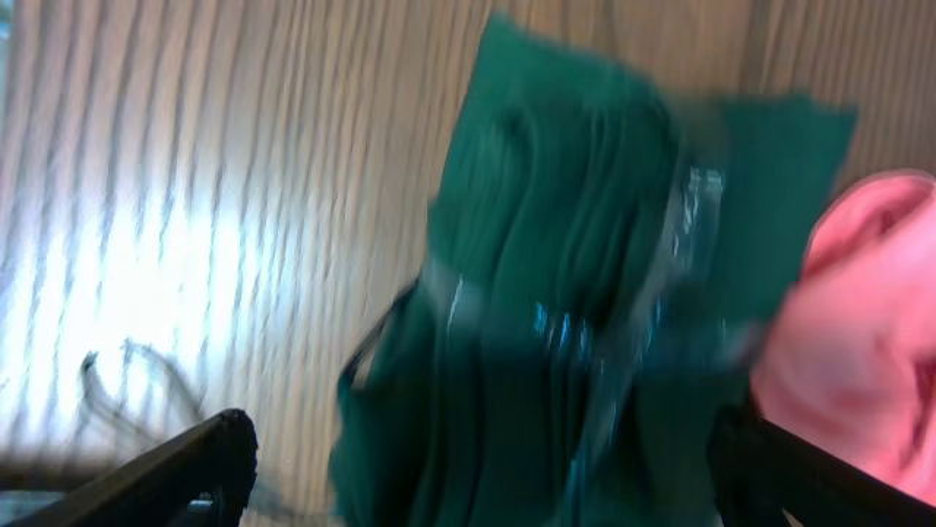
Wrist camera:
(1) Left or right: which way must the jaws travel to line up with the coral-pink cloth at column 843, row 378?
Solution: Right.
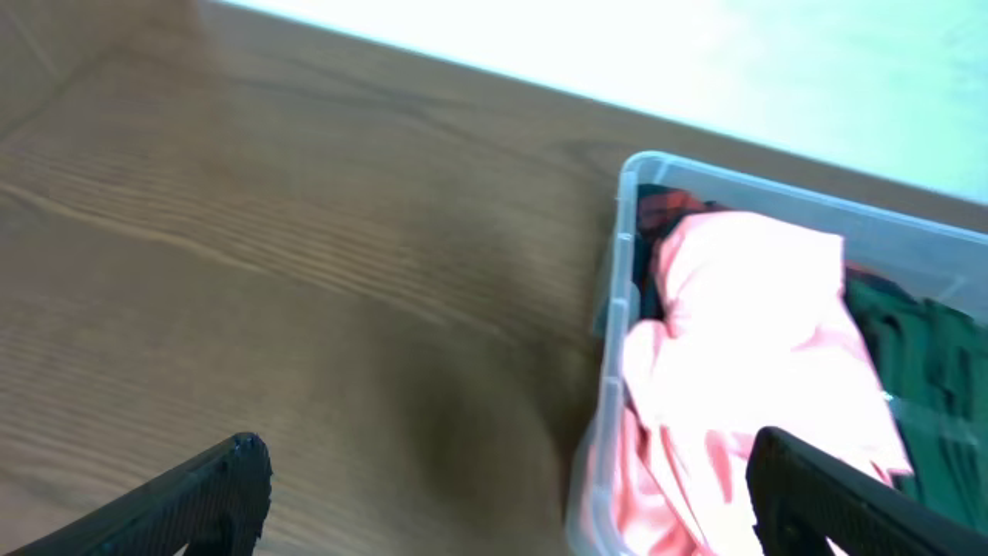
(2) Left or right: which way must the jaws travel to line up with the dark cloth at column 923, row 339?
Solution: Right.
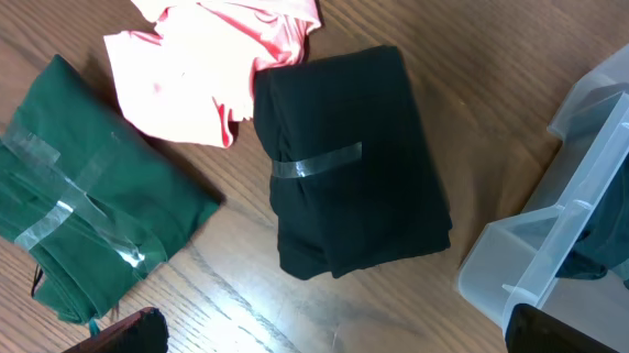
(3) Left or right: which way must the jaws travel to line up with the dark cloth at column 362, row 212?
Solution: Right.
